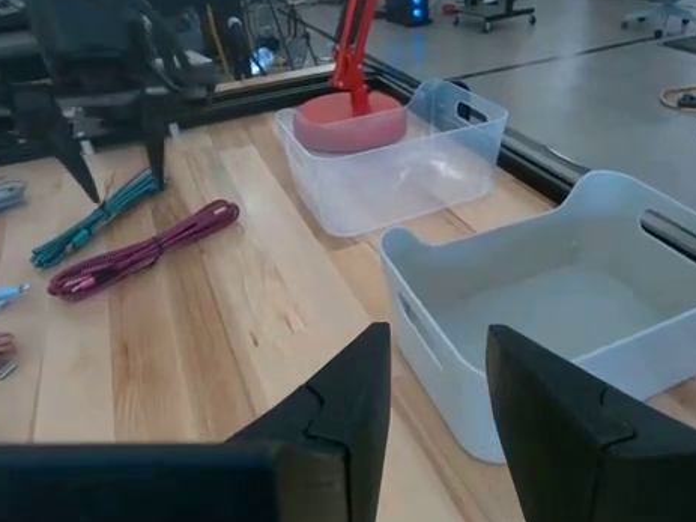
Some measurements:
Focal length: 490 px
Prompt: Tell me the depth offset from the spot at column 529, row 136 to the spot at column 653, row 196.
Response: -2480 mm.

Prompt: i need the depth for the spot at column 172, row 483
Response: 36 mm.

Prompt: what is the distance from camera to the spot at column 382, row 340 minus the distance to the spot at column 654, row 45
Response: -3913 mm.

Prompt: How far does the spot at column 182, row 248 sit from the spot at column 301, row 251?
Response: 111 mm.

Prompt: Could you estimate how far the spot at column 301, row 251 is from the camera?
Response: 436 mm.

